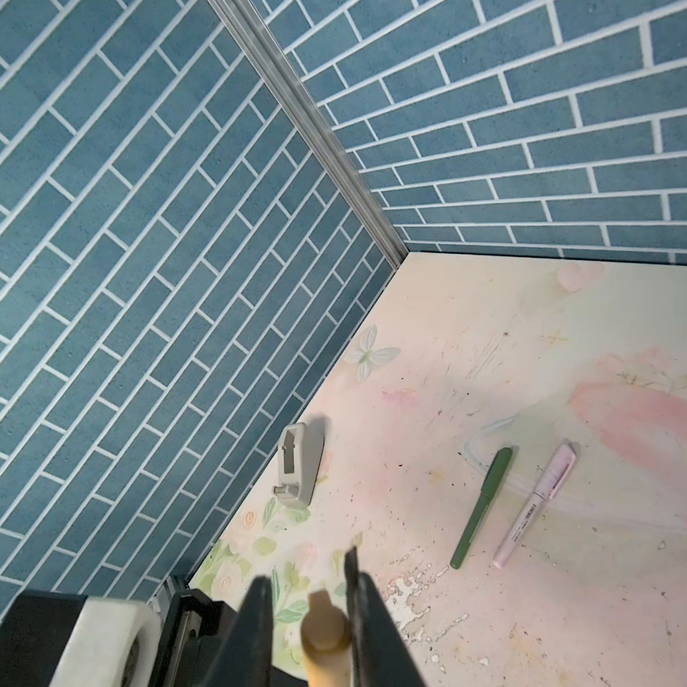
Advancing 5 inches: do the gripper fingertips stop short of the green pen located at column 500, row 464? Yes or no?
Answer:
Yes.
Is the pink pen located at column 562, row 462 to the left or right of the gripper in the image?
Answer:
Right.
In terms of horizontal position, is the green pen located at column 500, row 464 to the right of the gripper? Yes or no?
Answer:
Yes.
Would going 20 inches forward leave the gripper's fingertips short of the pink pen located at column 562, row 462? Yes or no?
Answer:
No.
